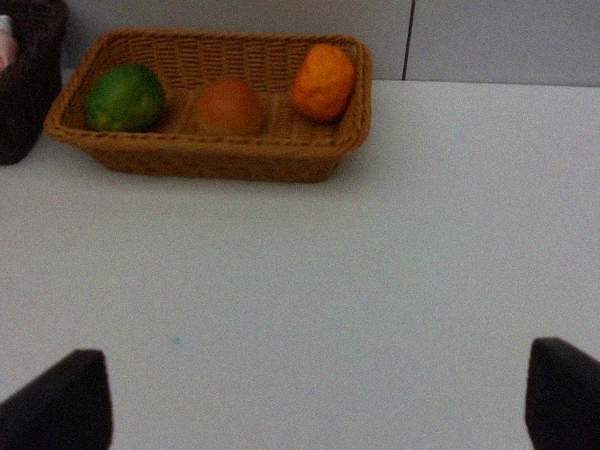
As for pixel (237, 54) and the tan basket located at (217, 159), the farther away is pixel (237, 54).
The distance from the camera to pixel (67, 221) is 53.0 centimetres.
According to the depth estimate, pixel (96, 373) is 11.1 centimetres from the camera.
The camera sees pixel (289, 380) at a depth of 41.1 centimetres.
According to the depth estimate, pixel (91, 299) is 46.6 centimetres from the camera.
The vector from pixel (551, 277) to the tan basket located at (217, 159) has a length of 30.9 centimetres.
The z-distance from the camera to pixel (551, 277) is 47.2 centimetres.
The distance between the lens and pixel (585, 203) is 53.2 centimetres.
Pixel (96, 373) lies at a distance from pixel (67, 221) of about 45.6 centimetres.
